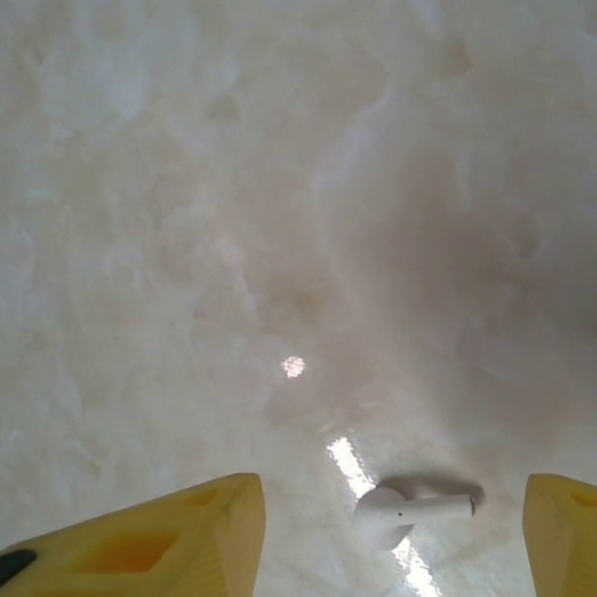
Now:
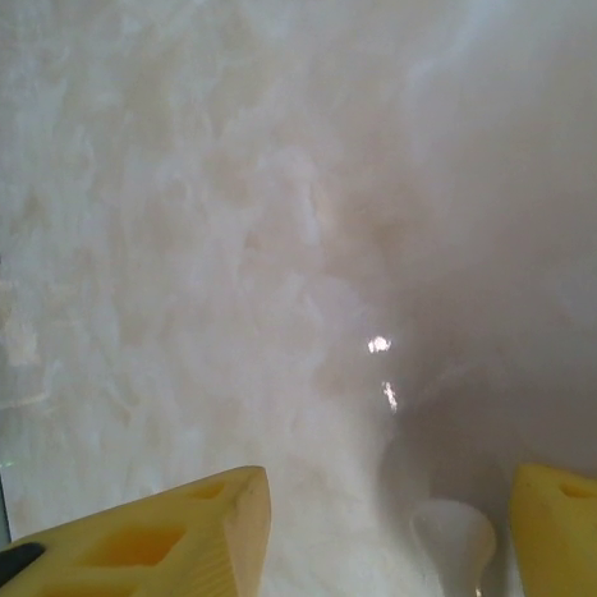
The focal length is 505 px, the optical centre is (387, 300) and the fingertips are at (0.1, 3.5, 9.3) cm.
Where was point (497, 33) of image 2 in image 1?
[372, 158]
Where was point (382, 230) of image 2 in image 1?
[304, 300]
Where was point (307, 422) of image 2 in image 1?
[262, 447]
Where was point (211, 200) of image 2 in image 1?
[158, 280]
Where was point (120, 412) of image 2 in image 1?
[89, 465]
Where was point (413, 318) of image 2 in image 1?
[334, 361]
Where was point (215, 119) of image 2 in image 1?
[154, 215]
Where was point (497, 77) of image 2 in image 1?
[375, 189]
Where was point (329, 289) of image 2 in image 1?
[267, 345]
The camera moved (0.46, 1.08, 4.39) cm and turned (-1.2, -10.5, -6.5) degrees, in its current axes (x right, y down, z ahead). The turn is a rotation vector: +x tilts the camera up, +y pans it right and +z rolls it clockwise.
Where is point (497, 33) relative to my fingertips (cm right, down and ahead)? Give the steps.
Match in image 1: (372, 158)
Lens distortion: small
With the camera's turn undone = (372, 158) rotated by (1.2, 10.5, 6.5) degrees = (482, 149)
Parallax in y = 149 - 33 = 116 px
Pixels from centre = 149 - 300 = -151 px
Depth = (focal length * move down - pixels from centre * move ahead) / parallax = (505 * 1.08 - (-151) * 4.39) / 116 = (545.4 - (-662.89)) / 116 = 1208.29 / 116 = 10.4 cm
Right of the camera = (x - centre x) * depth / focal length = (497 - 387) * 10.4 / 505 = 2.3 cm
Down from the camera = (y - centre y) * depth / focal length = (33 - 300) * 10.4 / 505 = -5.5 cm
From the fingertips = (right, down, depth) - fingertips = (2.3, -5.5, 10.4) - (0.1, 3.5, 9.3) = (2.2, -9.0, 1.1) cm
Between the fingers? no
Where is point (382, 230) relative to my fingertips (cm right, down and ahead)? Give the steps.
Match in image 1: (304, 300)
Lens distortion: small
With the camera's turn undone = (304, 300) rotated by (1.2, 10.5, 6.5) degrees = (398, 285)
Parallax in y = 285 - 230 = 55 px
Pixels from centre = 285 - 300 = -15 px
Depth = (focal length * move down - pixels from centre * move ahead) / parallax = (505 * 1.08 - (-15) * 4.39) / 55 = (545.4 - (-65.85)) / 55 = 611.25 / 55 = 11.1 cm
Right of the camera = (x - centre x) * depth / focal length = (382 - 387) * 11.1 / 505 = -0.1 cm
Down from the camera = (y - centre y) * depth / focal length = (230 - 300) * 11.1 / 505 = -1.5 cm
From the fingertips = (right, down, depth) - fingertips = (-0.1, -1.5, 11.1) - (0.1, 3.5, 9.3) = (-0.2, -5.0, 1.8) cm
Between the fingers? no
